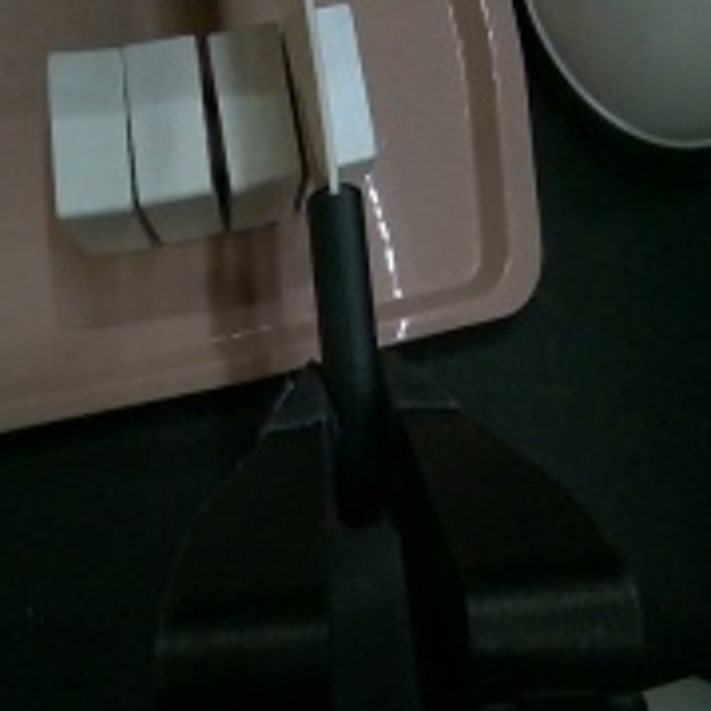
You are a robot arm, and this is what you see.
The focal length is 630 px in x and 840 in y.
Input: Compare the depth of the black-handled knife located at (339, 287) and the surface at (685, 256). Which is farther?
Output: surface at (685, 256)
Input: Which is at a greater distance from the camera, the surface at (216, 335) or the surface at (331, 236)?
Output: surface at (216, 335)
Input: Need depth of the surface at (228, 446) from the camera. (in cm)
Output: 19.4
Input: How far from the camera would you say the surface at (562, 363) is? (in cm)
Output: 21.9
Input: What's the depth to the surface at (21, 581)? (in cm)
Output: 17.8
